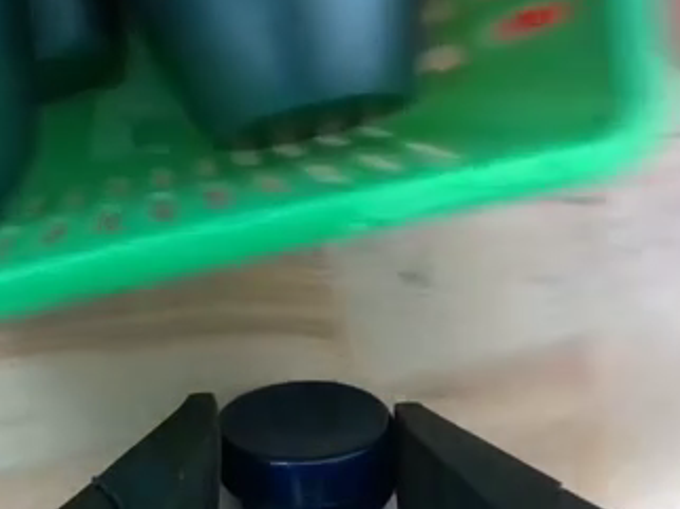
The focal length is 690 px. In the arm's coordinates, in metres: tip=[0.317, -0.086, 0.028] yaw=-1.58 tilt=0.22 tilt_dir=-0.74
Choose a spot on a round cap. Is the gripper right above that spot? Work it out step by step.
Round cap: pixel (305, 440)
Spot straight below the gripper: (305, 427)
Gap right in the picture ≈ -0.001 m
Gap up in the picture ≈ 0.000 m
Picture right, in the arm's axes = (cos(yaw), sin(yaw)) = (cos(-1.58), sin(-1.58)) = (-0.009, -1.000)
Picture up, in the arm's axes = (-sin(yaw), cos(yaw)) = (1.000, -0.009)
Move = gap right · picture right + gap up · picture up = -0.001 · (-0.009, -1.000) + 0.000 · (1.000, -0.009) = (0.000, 0.001) m
Goal = tip + move = (0.317, -0.086) + (0.000, 0.001) = (0.317, -0.085) m
Length of the move = √(0.000² + 0.001²) = 0.001 m
Lined up (within 0.02 m)? 0.001 < 0.02, so yes
